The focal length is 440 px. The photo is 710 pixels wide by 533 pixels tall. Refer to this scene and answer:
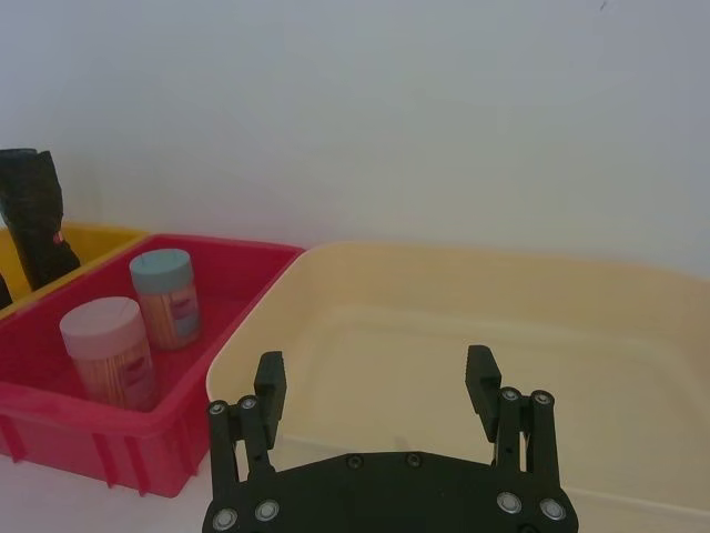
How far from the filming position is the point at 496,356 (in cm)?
39.0

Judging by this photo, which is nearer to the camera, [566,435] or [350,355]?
[566,435]

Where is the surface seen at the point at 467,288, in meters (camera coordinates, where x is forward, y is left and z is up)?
(0.418, -0.107, -0.022)

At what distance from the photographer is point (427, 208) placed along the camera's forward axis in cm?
41.6

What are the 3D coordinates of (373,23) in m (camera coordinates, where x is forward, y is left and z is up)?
(0.363, -0.015, 0.202)

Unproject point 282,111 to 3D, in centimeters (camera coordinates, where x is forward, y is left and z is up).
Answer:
(41.0, 6.8, 14.4)

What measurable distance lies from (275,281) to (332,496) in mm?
269

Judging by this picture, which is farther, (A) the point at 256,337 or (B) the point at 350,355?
(B) the point at 350,355

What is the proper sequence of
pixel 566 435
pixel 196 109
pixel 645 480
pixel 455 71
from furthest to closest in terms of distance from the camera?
pixel 196 109
pixel 455 71
pixel 566 435
pixel 645 480

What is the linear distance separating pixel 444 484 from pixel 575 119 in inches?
13.64

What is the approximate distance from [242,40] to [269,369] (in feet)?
1.120

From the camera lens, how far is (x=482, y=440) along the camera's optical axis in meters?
0.307

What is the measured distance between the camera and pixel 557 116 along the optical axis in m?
0.361

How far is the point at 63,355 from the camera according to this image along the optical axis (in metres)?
0.363

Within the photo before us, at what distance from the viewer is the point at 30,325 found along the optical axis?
332mm

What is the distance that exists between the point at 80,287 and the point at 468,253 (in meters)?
0.345

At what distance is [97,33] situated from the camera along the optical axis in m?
0.420

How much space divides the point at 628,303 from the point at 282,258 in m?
0.323

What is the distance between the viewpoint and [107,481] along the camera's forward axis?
267 millimetres

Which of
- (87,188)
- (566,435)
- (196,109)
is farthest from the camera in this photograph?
(87,188)

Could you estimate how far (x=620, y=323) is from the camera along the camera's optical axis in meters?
0.398

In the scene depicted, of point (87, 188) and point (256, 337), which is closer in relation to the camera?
point (256, 337)

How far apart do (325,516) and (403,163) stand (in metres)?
0.344
